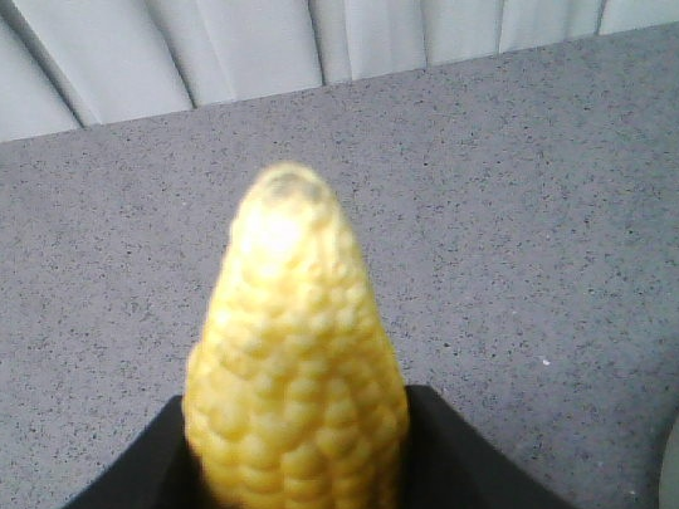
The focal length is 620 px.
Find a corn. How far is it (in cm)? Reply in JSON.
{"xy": [296, 401], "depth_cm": 8.9}
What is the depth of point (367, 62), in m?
0.567
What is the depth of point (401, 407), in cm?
10.1
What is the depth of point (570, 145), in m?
0.499
